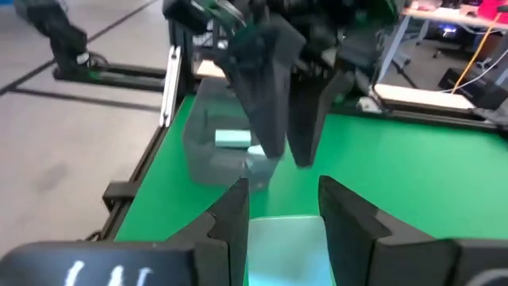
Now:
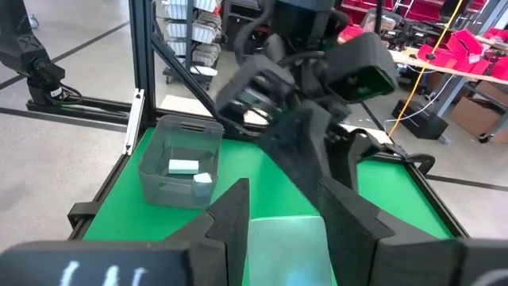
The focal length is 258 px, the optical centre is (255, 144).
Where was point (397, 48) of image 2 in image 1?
[451, 6]
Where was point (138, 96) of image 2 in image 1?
[174, 56]
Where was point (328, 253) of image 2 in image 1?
on the gripper
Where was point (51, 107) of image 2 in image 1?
[78, 75]
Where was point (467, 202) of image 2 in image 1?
out of view
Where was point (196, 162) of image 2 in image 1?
[247, 132]
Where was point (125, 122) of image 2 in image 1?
[161, 90]
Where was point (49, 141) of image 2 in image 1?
[85, 121]
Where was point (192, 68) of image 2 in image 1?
[220, 43]
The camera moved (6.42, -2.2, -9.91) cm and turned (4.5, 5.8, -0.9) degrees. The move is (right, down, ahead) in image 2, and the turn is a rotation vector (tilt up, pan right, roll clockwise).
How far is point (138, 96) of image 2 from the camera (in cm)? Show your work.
Match in image 1: (174, 56)
Lens distortion: small
Corrected for the turn = (174, 56) rotated by (-4.5, -5.8, 0.9) degrees = (148, 74)
Shift in y = 74 − 96 = -22 px
Pixels from centre = 74 − 144 = -70 px
Depth = (focal length × move down − pixels from centre × move ahead) ÷ shift = (258 × (-2.2) − (-70) × (-9.91)) ÷ (-22) = (-567.6 − 693.7) ÷ (-22) = -1261.3 ÷ (-22) = 57.3 cm
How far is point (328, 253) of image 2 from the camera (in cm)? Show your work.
Match in image 1: it moves with the camera, so can't triangulate
Estimated depth ≈ 8.9 cm
